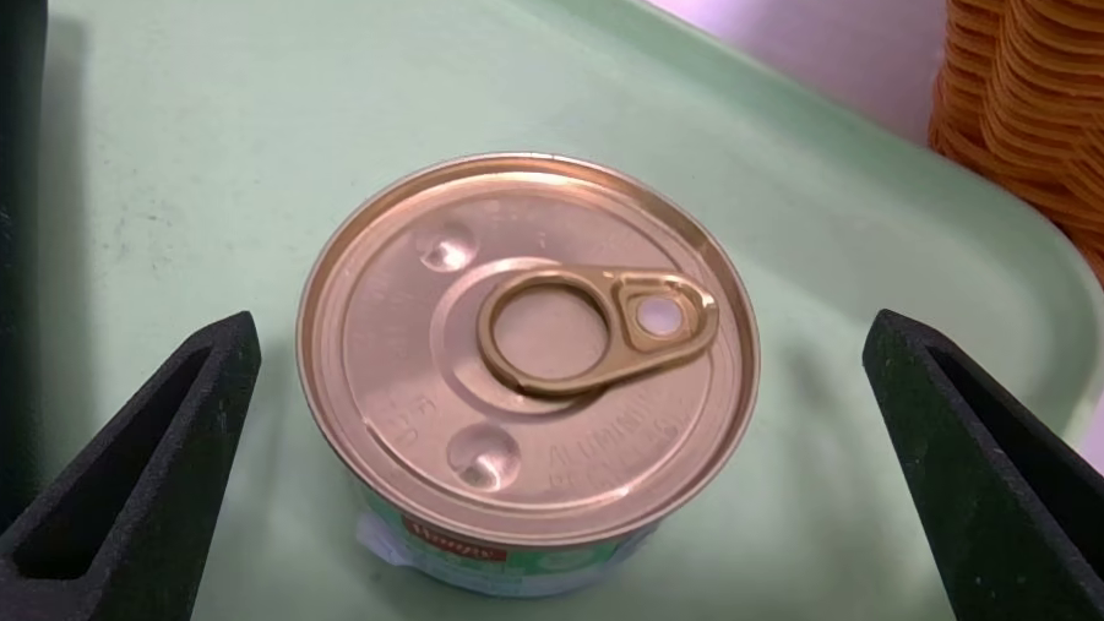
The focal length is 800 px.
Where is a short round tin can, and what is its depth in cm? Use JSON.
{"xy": [529, 358], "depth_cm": 11.5}
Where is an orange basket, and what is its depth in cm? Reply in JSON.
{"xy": [1102, 82], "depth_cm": 13.2}
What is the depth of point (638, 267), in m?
0.122
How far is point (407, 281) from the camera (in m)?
0.120
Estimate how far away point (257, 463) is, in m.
0.141
